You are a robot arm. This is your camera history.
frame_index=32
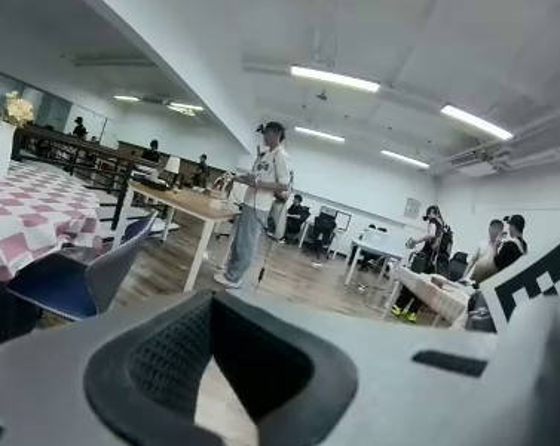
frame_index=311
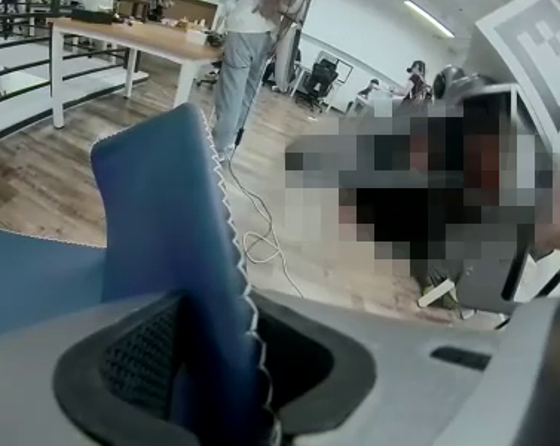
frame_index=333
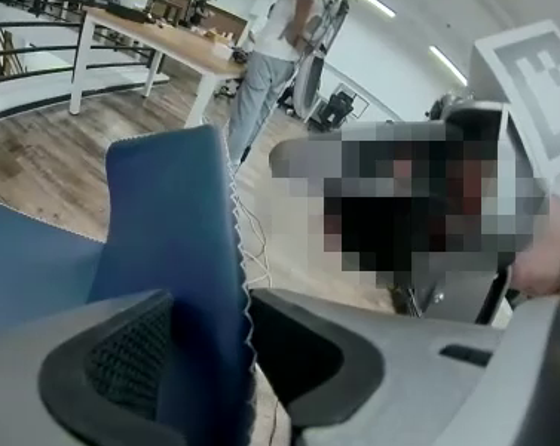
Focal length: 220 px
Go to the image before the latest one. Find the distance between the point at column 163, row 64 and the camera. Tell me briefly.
Approximately 2.81 m.
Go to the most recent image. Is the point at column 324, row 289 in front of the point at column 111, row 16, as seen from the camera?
no
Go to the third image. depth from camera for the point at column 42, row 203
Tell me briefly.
0.62 m.
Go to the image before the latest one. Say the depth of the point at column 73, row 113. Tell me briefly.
1.10 m from the camera.
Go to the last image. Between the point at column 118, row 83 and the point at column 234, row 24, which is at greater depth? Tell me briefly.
The point at column 234, row 24.
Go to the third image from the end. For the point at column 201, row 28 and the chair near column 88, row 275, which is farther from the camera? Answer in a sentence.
The point at column 201, row 28, it's more distant.
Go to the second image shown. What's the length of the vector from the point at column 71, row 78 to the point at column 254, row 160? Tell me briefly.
Somewhere around 1.95 m.
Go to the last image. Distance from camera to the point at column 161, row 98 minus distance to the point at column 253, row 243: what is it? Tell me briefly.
Around 0.51 m deeper.
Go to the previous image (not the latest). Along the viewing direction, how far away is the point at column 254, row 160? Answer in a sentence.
The depth is 1.88 m.
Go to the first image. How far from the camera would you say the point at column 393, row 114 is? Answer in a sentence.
It's 4.75 m away.
